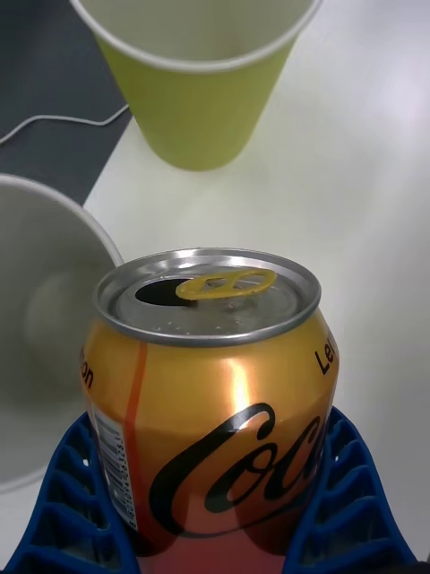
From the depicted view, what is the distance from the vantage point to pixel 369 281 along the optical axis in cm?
48.2

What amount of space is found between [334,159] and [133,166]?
282mm

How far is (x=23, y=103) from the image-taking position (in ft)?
4.082

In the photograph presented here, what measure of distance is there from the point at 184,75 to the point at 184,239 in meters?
0.237

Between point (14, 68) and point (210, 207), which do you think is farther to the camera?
point (14, 68)

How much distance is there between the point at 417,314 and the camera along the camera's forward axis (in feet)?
1.578

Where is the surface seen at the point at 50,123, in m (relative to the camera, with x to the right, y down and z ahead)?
(-0.567, -0.575, 1.213)

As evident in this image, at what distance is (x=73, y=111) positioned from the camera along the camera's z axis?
4.049ft

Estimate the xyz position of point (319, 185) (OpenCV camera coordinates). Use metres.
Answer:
(0.148, -0.145, 0.492)

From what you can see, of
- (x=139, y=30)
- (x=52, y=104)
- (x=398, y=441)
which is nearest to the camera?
(x=139, y=30)

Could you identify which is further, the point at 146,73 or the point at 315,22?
the point at 315,22

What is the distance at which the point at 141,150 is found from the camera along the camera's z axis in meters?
0.488

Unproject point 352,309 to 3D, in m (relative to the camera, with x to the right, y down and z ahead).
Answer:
(0.188, 0.028, 0.476)

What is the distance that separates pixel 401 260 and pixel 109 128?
1.069m

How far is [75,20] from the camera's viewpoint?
1.281 metres

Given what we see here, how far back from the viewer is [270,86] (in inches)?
13.36

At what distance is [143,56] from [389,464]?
0.526 metres

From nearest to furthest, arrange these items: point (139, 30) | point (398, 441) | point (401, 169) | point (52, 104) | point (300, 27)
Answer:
point (300, 27) < point (139, 30) < point (398, 441) < point (401, 169) < point (52, 104)

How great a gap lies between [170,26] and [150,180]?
18.0 centimetres

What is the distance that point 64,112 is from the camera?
4.057 feet

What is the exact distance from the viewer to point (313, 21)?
0.517m

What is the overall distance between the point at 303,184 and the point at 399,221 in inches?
5.78

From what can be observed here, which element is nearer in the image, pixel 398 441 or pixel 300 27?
pixel 300 27
